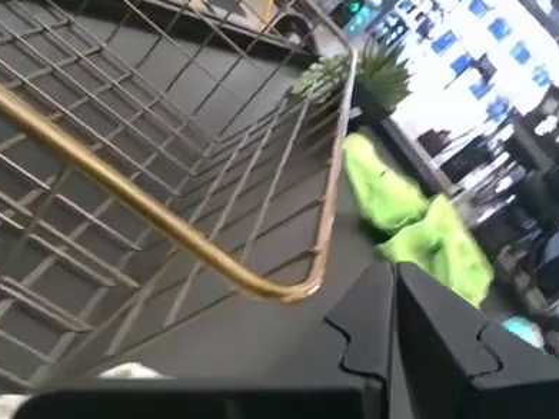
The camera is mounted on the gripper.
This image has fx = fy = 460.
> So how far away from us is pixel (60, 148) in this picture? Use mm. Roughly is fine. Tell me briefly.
In this image, the depth of pixel (60, 148) is roughly 97 mm.
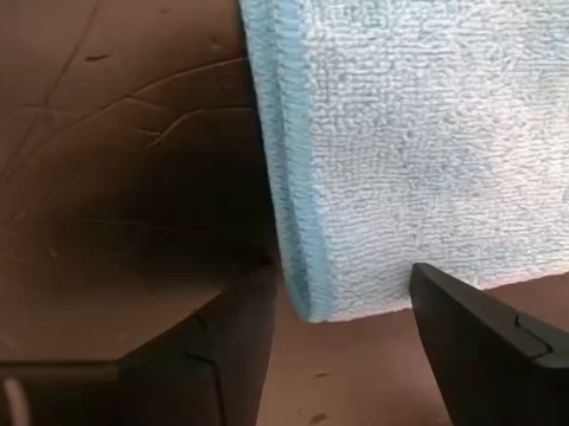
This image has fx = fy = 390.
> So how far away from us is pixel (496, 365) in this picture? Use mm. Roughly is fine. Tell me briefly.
In this image, the depth of pixel (496, 365) is roughly 64 mm.
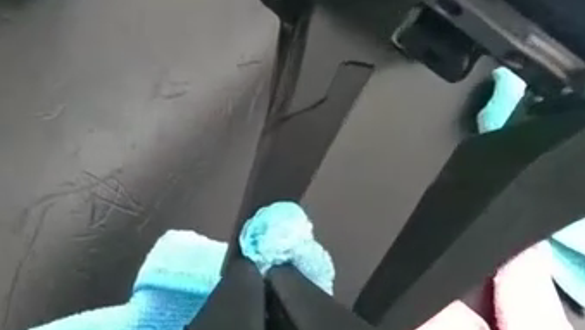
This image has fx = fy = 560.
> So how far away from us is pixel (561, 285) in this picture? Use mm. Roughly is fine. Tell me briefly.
In this image, the depth of pixel (561, 285) is roughly 419 mm.
